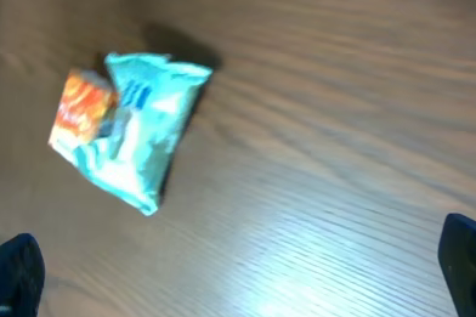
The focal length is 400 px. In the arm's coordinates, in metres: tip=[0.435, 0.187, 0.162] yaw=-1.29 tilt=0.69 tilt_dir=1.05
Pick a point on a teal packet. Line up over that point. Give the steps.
Teal packet: at (124, 159)
Going straight down, the gripper lands at: (368, 183)
Error right in the image ~ -0.162 m
Error up in the image ~ 0.010 m
Image right, in the arm's axes = (cos(yaw), sin(yaw)) = (cos(-1.29), sin(-1.29)) = (0.277, -0.961)
Image up, in the arm's axes = (-sin(yaw), cos(yaw)) = (0.961, 0.277)
Move = error right * image right + error up * image up = -0.162 * (0.277, -0.961) + 0.010 * (0.961, 0.277) = (-0.035, 0.158) m
Goal = tip + move = (0.435, 0.187) + (-0.035, 0.158) = (0.400, 0.345) m
Length of the move = sqrt((-0.035)**2 + 0.158**2) = 0.162 m
Already lined up (within 0.02 m)? 0.162 >= 0.02, so no
